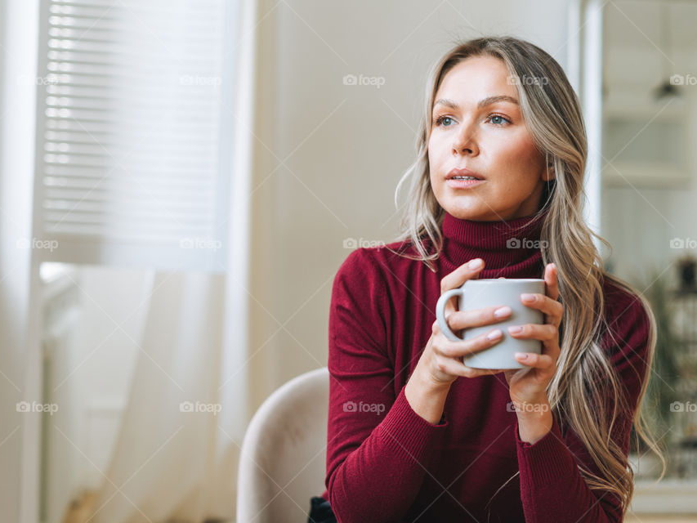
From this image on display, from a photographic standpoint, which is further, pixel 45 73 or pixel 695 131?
pixel 695 131

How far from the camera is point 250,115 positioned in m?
1.75

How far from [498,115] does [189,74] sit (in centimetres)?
108

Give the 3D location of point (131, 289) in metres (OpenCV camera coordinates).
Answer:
(-0.66, 0.09, 1.97)

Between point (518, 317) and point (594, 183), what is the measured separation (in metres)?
1.49

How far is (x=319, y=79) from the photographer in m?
1.91

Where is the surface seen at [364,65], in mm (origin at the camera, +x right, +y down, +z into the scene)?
(49, -583, 1929)

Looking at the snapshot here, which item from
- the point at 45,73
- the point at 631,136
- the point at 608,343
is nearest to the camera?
the point at 608,343

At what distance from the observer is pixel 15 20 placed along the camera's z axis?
154 centimetres

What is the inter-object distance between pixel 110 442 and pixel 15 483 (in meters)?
0.54

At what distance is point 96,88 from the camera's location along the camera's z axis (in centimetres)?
171

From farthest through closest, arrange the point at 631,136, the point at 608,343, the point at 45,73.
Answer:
the point at 631,136 > the point at 45,73 > the point at 608,343

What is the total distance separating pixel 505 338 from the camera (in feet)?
2.26

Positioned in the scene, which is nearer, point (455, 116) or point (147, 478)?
point (455, 116)

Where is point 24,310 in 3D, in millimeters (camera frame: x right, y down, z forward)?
(-760, 114, 1519)

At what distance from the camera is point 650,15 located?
2014mm

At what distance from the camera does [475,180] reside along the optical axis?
0.96 m

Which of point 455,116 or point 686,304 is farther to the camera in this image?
point 686,304

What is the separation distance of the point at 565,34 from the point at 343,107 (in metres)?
0.74

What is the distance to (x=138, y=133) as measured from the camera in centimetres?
174

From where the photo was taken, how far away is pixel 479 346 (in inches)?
27.2

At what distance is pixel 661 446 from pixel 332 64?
5.04ft

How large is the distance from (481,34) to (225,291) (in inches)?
41.1
